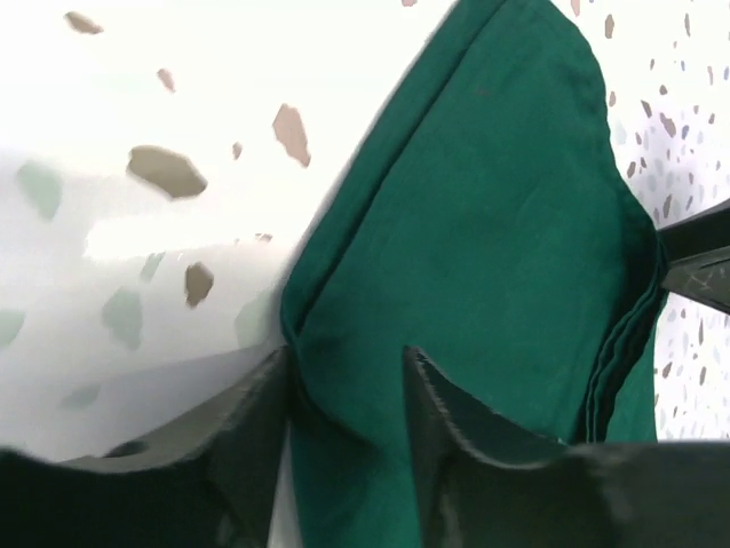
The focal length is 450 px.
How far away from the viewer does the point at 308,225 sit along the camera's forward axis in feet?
0.500

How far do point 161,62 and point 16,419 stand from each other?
99mm

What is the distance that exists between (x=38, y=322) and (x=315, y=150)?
0.306ft

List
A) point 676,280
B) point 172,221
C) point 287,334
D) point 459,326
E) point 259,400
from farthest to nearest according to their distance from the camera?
point 676,280 → point 459,326 → point 287,334 → point 172,221 → point 259,400

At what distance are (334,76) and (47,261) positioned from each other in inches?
4.10

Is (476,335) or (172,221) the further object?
(476,335)

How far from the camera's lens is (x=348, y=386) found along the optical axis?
162mm

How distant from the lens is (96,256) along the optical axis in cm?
11.6

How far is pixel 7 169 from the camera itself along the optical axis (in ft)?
0.345

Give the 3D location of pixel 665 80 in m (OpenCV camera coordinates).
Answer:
(0.215, -0.138, 0.313)

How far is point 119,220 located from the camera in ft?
0.391

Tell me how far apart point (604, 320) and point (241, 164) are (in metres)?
0.238

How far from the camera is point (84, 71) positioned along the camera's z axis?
0.112 m

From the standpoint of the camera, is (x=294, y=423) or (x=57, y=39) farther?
(x=294, y=423)

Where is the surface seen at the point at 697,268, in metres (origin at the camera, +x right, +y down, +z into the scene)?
(0.177, -0.003, 0.232)

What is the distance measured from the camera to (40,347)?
111 millimetres

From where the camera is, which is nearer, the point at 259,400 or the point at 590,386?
the point at 259,400

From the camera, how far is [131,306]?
0.400 feet

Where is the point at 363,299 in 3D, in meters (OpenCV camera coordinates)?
(-0.001, 0.009, 0.164)

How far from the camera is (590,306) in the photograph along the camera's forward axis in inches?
10.35

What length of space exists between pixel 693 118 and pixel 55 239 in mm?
432

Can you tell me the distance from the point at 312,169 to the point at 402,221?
4.1 centimetres

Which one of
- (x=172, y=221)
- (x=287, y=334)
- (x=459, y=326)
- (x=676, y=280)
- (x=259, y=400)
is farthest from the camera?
(x=676, y=280)
